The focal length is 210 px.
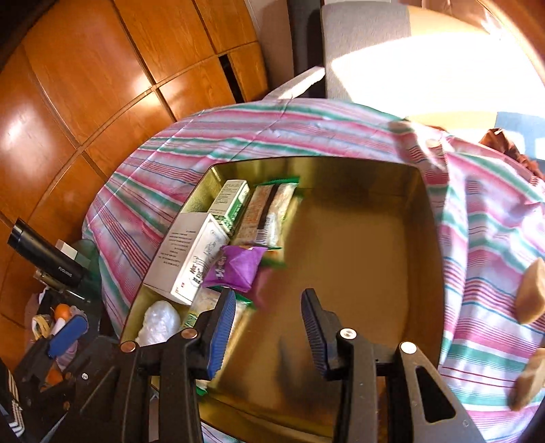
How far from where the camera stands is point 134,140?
636mm

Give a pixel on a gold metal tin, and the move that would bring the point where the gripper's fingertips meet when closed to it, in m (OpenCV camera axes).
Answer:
(418, 218), offset (0.163, -0.057, 0.056)

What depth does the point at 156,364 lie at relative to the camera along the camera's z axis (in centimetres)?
6.1

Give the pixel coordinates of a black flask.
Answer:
(44, 255)

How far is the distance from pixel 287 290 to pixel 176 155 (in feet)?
1.426

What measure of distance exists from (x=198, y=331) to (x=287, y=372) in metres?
0.127

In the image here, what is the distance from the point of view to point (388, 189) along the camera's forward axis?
8.65 inches

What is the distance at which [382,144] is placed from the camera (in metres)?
0.284

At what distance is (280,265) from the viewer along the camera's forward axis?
22.4 centimetres

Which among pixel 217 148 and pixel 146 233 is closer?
pixel 146 233

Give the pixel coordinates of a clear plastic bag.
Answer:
[158, 321]

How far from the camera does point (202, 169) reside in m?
0.376

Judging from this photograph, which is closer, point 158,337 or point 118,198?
point 158,337

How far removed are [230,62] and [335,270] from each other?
1095 mm

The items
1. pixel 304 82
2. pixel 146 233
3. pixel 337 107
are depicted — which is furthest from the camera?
pixel 304 82

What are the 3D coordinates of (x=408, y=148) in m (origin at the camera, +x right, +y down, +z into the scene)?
(0.229, -0.145, 0.261)

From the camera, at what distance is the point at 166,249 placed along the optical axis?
208 millimetres

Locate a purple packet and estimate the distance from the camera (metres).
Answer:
(234, 269), 0.187 metres

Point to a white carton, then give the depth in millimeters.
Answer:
(185, 252), 197 millimeters

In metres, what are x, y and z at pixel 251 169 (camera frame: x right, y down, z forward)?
(-0.022, -0.093, 0.272)

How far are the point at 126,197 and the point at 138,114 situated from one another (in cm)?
45.7

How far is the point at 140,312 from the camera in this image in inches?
7.39
